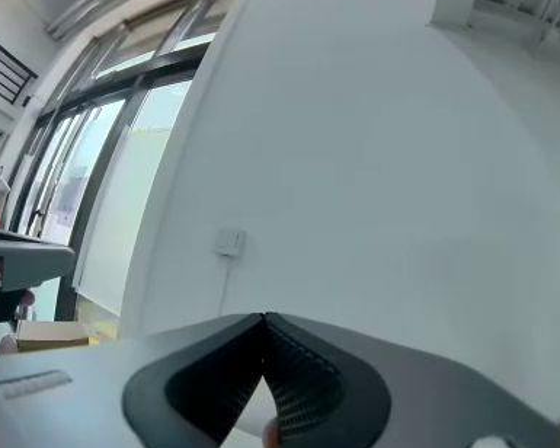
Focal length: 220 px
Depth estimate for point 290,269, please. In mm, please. Close to 617 mm.
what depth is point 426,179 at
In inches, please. Its depth is about 23.3 in.
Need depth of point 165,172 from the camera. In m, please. Close to 0.771 m.
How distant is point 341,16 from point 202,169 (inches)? My estimate is 41.8 in.
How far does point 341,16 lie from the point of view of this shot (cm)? About 83.9 cm.
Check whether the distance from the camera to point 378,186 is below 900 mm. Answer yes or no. yes
